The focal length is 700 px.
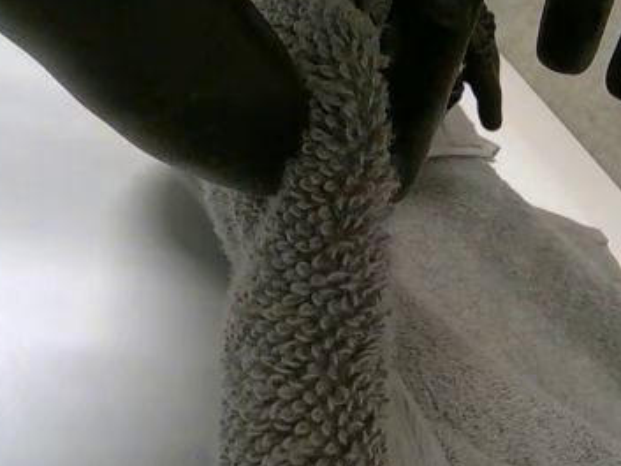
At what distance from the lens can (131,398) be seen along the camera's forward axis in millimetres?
217

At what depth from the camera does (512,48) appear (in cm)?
92.7

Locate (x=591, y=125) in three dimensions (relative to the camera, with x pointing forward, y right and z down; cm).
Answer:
(81.1, 33.7, -12.9)

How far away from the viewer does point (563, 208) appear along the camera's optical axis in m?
0.638

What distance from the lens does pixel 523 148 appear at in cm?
69.5

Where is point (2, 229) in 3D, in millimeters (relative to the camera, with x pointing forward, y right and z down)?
(242, -104, -1)

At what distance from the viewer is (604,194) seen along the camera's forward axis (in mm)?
726

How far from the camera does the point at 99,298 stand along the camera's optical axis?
23.9 cm

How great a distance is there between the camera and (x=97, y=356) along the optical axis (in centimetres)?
22.3

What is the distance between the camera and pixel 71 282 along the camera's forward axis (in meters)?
0.239

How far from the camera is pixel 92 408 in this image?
0.209m
